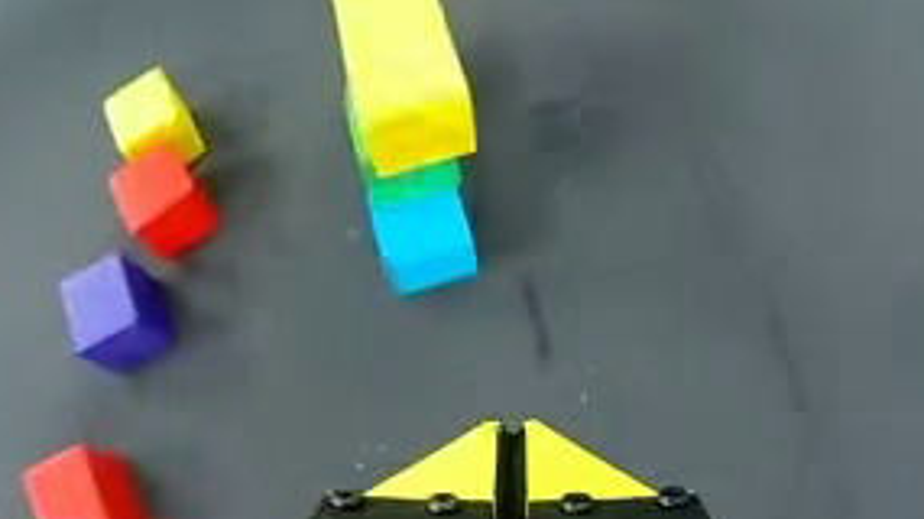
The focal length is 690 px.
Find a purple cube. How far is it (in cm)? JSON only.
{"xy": [115, 303], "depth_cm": 20.7}
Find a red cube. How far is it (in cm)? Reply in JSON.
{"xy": [166, 205], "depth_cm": 22.6}
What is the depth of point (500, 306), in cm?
24.1
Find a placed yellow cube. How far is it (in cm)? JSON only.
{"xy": [410, 98], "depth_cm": 17.5}
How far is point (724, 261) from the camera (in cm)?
24.9
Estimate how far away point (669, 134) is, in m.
0.28
